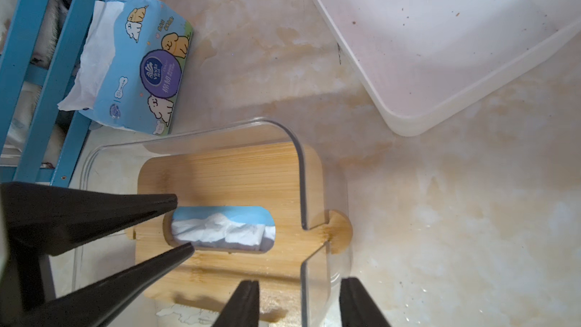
If I pad the canvas so the blue crib ends up centred, which side needs the extra padding, left or right?

Left

If x were measured rightward from the left edge, which of the blue crib and the image centre would have the higher x, the centre or the object?

The centre

Seen through the back of a slide of this image, which side holds the tissue pack, left or right?

Right

